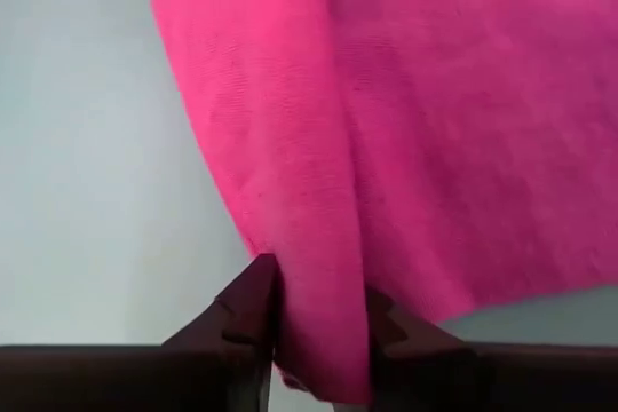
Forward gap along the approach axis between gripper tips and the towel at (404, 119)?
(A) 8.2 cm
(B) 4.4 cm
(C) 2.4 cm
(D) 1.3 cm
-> (C)
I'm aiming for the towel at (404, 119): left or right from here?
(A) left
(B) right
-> (B)
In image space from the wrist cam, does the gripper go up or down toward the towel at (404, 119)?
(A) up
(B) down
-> (A)
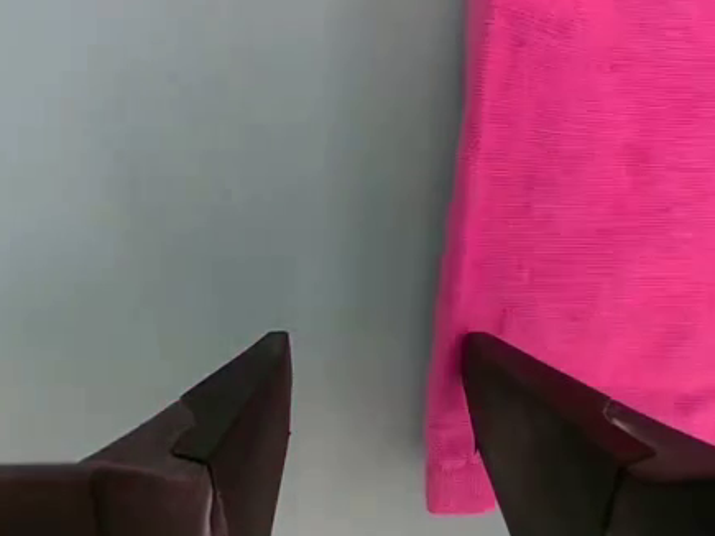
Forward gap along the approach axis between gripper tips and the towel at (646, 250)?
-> 1.1 cm
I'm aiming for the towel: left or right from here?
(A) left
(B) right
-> (B)
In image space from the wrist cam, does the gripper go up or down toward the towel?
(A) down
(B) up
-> (B)
